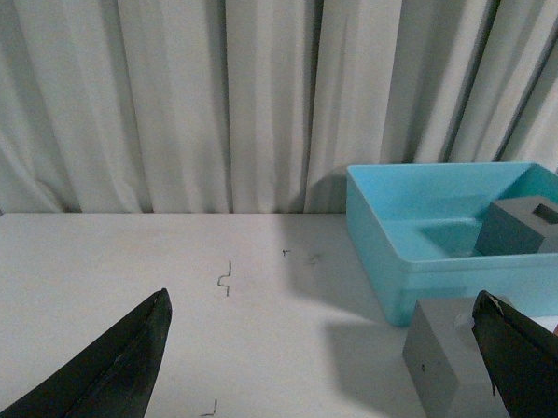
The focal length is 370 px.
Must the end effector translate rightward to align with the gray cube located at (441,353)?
Yes
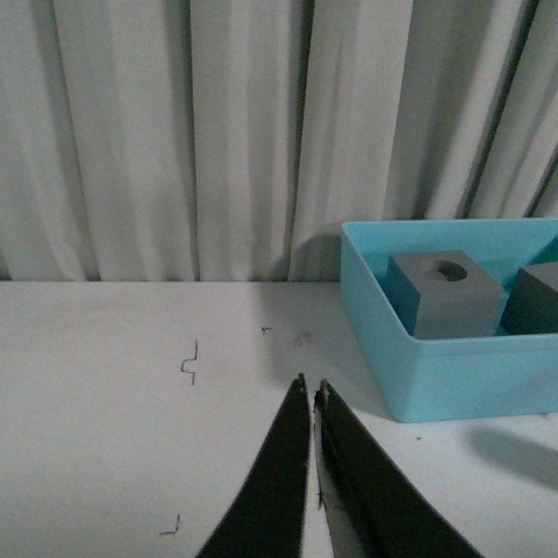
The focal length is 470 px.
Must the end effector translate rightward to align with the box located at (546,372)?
Yes
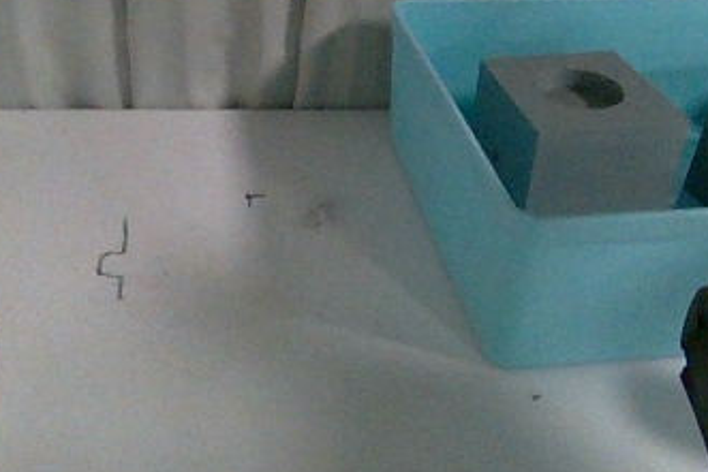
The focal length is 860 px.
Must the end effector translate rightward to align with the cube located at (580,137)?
Yes
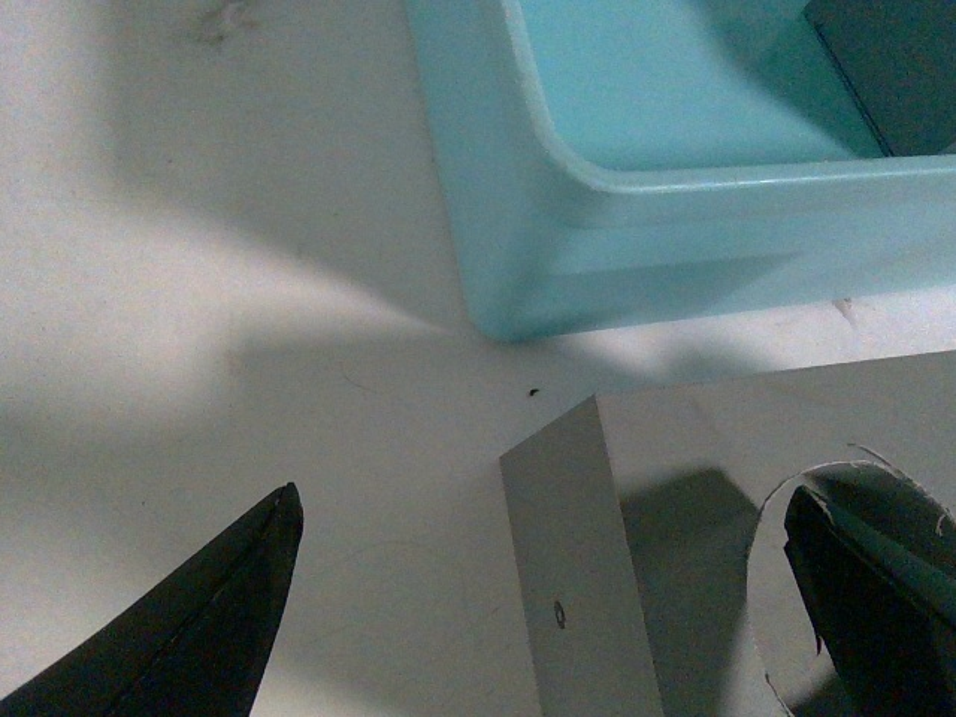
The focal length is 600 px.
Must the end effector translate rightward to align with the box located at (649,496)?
Yes
